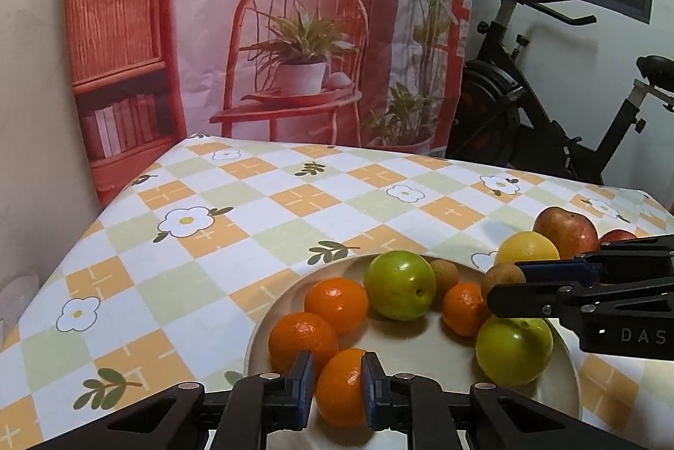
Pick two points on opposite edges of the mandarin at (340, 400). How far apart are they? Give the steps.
Physical span: about 3.9 cm
Opposite edges: (340, 350), (341, 429)
Span in the image = sqrt((341 - 340)^2 + (429 - 350)^2) = 79 px
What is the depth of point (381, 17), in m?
0.85
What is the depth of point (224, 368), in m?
0.21
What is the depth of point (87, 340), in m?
0.21
